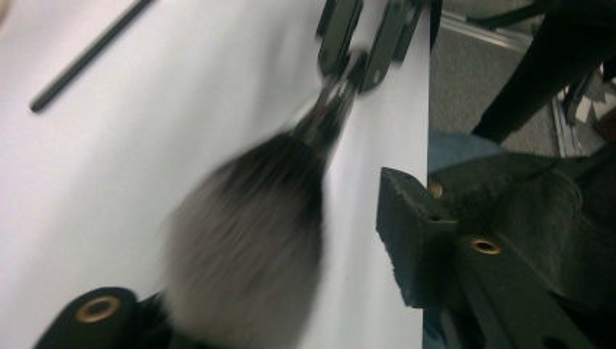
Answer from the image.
Point (568, 22) has a depth from the camera of 33.9 cm.
Point (331, 50) and point (438, 272) differ in depth, and the closer of them is point (438, 272).
distance from point (438, 272) to point (568, 22) is roughly 40.9 cm
The segment joining point (331, 50) and point (329, 109) has a length of 3.9 cm.
